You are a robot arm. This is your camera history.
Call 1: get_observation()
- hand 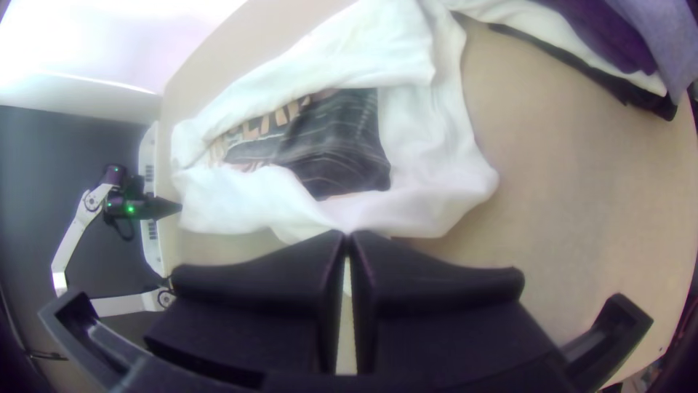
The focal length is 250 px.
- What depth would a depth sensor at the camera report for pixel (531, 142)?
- 181mm
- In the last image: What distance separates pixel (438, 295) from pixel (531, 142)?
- 210mm
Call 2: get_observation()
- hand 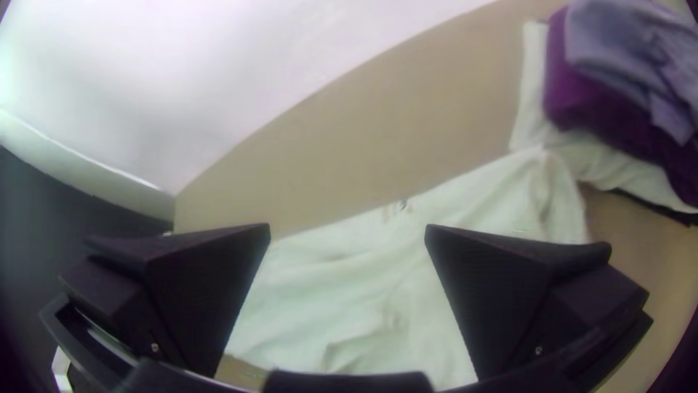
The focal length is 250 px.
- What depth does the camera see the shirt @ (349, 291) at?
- 246mm
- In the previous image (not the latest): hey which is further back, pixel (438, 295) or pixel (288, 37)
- Pixel (288, 37)
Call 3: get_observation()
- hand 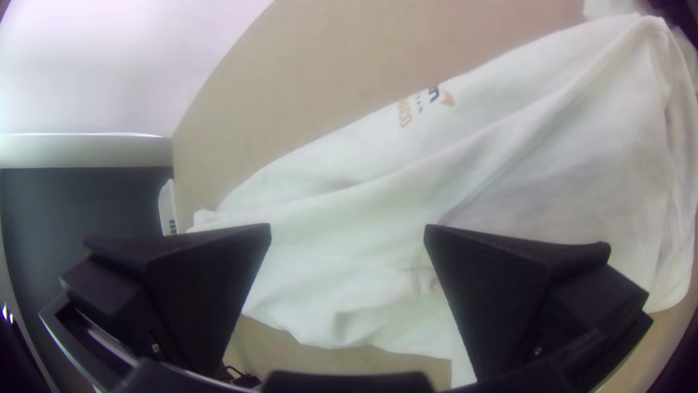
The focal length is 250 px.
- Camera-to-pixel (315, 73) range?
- 240mm
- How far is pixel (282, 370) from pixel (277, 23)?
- 531mm
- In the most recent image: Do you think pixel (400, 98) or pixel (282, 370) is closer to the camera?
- Pixel (400, 98)
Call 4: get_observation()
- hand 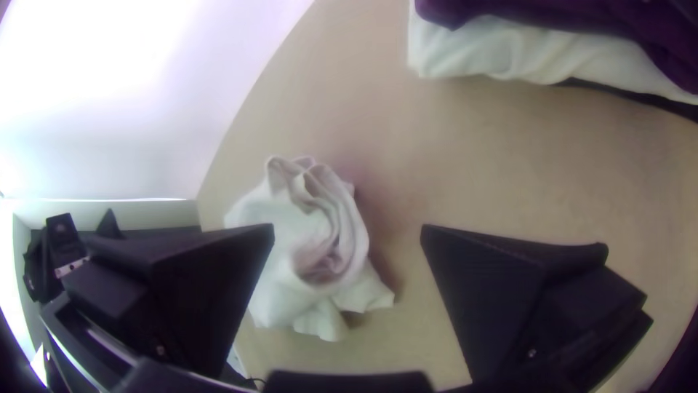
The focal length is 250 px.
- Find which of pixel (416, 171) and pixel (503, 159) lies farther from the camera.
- Pixel (416, 171)
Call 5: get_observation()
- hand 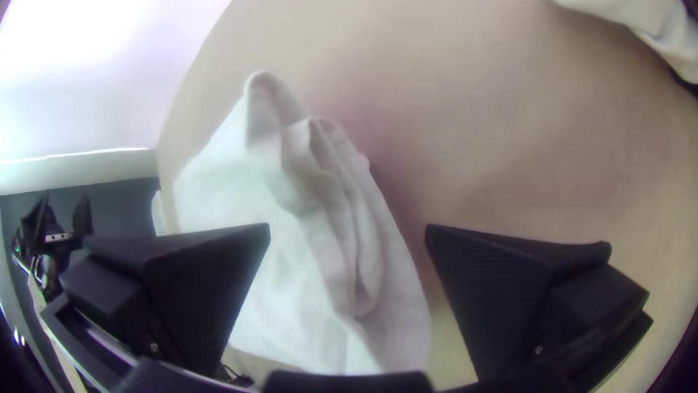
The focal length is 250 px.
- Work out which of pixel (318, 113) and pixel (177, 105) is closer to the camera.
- Pixel (318, 113)
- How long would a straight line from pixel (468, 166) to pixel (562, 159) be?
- 52mm
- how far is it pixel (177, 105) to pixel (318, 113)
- 420mm
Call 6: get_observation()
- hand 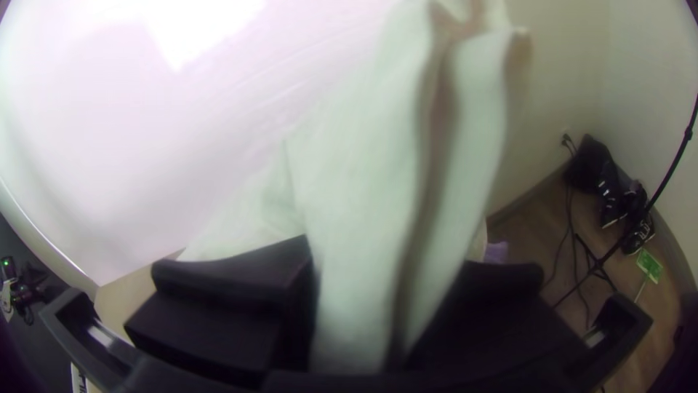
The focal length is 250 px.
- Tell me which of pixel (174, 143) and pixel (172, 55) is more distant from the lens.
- Pixel (174, 143)
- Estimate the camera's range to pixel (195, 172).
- 508mm
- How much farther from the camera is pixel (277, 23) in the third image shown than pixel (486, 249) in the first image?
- 88mm
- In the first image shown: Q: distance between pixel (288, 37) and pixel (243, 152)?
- 198mm
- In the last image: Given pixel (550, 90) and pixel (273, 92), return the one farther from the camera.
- Pixel (550, 90)
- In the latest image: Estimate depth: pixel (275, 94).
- 464mm
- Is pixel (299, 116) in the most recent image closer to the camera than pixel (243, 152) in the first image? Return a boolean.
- False
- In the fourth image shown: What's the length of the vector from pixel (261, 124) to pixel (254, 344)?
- 550mm
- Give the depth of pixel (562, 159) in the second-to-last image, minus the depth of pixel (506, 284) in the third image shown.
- 38mm
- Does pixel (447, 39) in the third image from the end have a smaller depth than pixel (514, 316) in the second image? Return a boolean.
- False
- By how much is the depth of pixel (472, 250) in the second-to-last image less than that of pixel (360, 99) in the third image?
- 137mm
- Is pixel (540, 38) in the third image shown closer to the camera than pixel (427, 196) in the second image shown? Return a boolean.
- True
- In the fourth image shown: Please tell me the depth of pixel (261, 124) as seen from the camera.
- 415mm
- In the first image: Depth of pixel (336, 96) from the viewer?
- 271mm
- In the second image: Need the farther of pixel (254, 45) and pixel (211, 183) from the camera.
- Pixel (211, 183)
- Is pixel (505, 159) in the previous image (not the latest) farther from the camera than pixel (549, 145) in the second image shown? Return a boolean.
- False
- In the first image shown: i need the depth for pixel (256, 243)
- 326mm
